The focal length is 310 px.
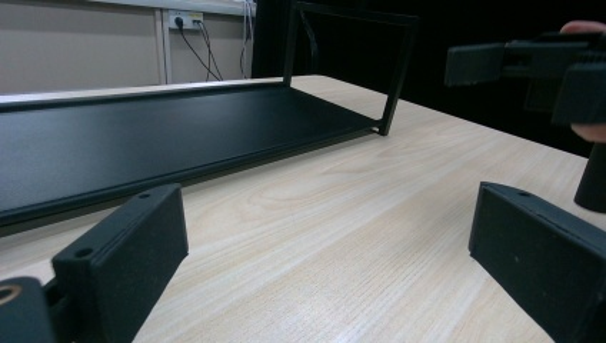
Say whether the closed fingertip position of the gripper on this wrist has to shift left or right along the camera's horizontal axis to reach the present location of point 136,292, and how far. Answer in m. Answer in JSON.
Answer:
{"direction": "left", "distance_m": 0.045}

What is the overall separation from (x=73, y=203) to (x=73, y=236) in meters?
0.023

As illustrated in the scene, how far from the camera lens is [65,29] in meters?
1.217

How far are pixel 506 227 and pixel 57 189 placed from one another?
24.3 centimetres

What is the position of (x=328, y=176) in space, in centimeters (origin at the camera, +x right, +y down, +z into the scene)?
(2.2, 0.4, 27.0)

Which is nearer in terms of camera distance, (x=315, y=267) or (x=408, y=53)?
(x=315, y=267)

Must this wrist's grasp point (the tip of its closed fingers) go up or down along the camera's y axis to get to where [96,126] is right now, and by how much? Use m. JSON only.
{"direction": "up", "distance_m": 0.050}

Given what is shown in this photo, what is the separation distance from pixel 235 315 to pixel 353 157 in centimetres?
20.5

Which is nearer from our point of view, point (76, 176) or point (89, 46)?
point (76, 176)

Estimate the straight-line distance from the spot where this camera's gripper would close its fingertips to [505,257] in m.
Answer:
0.057

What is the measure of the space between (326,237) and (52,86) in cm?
154.8

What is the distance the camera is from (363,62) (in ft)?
4.134

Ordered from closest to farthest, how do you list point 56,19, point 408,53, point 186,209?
point 186,209, point 408,53, point 56,19

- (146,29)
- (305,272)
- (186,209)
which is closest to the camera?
(305,272)

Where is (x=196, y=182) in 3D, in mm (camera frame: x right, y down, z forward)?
(-81, 8, 235)

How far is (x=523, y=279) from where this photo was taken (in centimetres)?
7.7

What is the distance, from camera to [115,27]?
4.335 ft

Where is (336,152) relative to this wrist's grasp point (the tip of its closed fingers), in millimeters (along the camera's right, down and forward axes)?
(25, -28, 208)

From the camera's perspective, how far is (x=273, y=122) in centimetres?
35.8

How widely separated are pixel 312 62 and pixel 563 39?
135.1 cm

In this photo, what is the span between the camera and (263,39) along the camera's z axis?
57.01 inches

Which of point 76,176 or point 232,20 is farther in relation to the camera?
point 232,20

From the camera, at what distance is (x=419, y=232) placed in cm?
21.5

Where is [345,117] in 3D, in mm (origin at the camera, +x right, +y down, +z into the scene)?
(54, -70, 401)

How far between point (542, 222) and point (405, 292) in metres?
0.107

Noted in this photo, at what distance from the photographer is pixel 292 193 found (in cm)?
23.9

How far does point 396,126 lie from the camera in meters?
0.423
